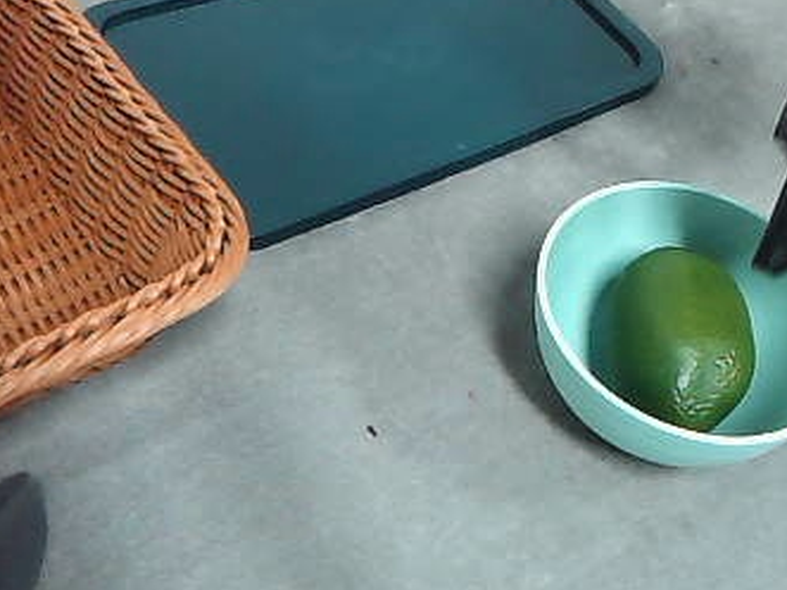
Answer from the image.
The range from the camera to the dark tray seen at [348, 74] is 52.8 cm.
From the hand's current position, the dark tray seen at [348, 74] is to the left.
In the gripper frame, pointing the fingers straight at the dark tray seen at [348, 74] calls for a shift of 5.0 cm to the left and 4.0 cm down.
